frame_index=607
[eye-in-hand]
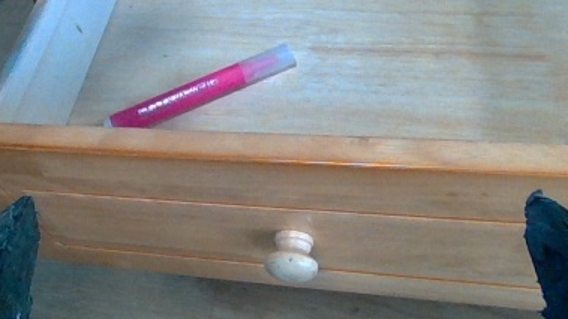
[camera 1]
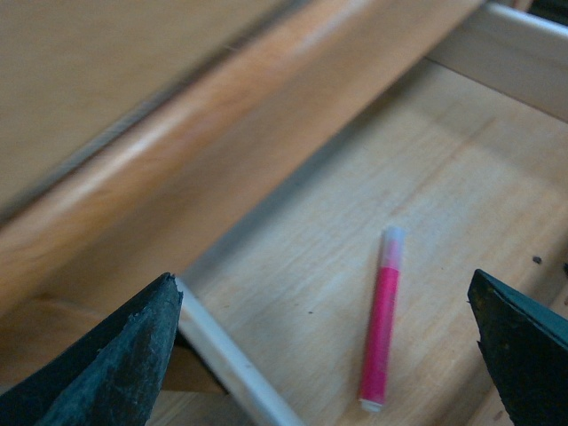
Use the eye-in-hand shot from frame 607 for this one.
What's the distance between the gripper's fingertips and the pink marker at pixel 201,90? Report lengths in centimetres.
~29.3 cm.
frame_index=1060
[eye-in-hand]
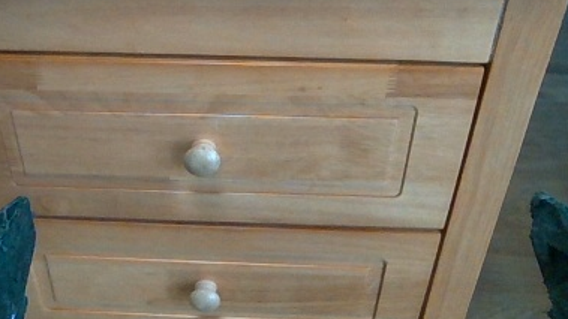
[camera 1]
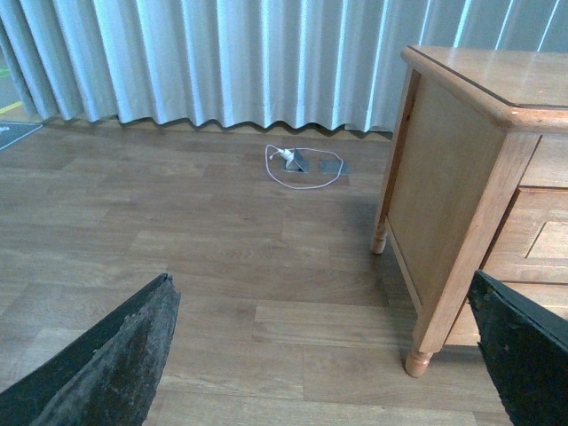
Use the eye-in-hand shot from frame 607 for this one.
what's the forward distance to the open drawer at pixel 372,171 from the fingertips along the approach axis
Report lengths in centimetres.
~10.4 cm.
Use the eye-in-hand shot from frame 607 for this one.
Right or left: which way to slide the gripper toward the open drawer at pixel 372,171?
Right.
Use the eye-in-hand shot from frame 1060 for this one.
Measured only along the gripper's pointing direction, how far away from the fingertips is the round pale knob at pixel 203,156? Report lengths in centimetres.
~25.1 cm.
